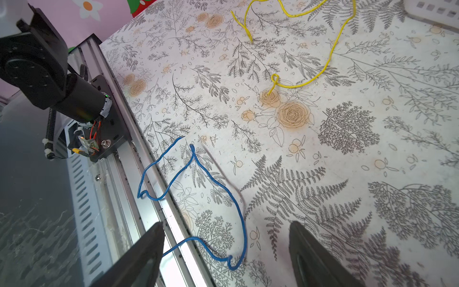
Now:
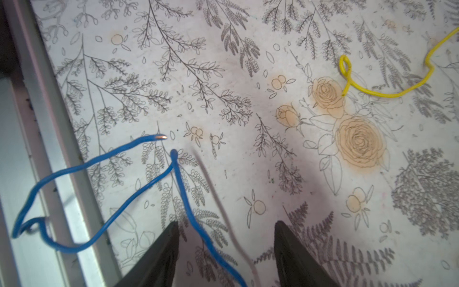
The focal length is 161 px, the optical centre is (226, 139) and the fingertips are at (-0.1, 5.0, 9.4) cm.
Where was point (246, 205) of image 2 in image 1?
[232, 164]
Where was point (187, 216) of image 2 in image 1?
[204, 176]
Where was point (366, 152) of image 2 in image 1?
[297, 118]
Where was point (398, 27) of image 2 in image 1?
[308, 44]
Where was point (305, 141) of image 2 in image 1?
[259, 125]
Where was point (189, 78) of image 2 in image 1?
[197, 115]
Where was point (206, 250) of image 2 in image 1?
[215, 189]
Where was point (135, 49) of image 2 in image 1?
[172, 111]
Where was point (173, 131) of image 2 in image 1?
[193, 140]
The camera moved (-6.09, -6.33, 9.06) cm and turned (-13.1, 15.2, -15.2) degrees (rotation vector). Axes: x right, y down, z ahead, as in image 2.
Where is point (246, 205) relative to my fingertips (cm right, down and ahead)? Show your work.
Same point in image 1: (232, 164)
Lens distortion: small
Corrected for the turn = (232, 164) rotated by (13.1, -15.2, 15.2) degrees = (187, 122)
Shift in y = 122 - 205 = -83 px
Pixels from centre = 122 - 139 = -17 px
Depth = (focal length * move down - pixels from centre * move ahead) / shift = (161 * (-6.33) - (-17) * 9.06) / (-83) = (-1019.13 - (-154.02)) / (-83) = -865.11 / (-83) = 10.4 cm
Right of the camera ≈ 1.3 cm
Down from the camera ≈ 4.0 cm
From the fingertips = (right, down, depth) - fingertips = (1.3, 4.0, 10.4) - (-0.1, 5.0, 9.4) = (1.4, -1.0, 1.0) cm
Is that point where the fingertips would close? maybe
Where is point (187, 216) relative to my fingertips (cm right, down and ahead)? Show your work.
Same point in image 1: (204, 176)
Lens distortion: small
Corrected for the turn = (204, 176) rotated by (13.1, -15.2, 15.2) degrees = (154, 127)
Shift in y = 127 - 216 = -89 px
Pixels from centre = 127 - 139 = -12 px
Depth = (focal length * move down - pixels from centre * move ahead) / shift = (161 * (-6.33) - (-12) * 9.06) / (-89) = (-1019.13 - (-108.72)) / (-89) = -910.41 / (-89) = 10.2 cm
Right of the camera ≈ -2.5 cm
Down from the camera ≈ 4.6 cm
From the fingertips = (right, down, depth) - fingertips = (-2.5, 4.6, 10.2) - (-0.1, 5.0, 9.4) = (-2.4, -0.4, 0.8) cm
Is that point where the fingertips would close? maybe
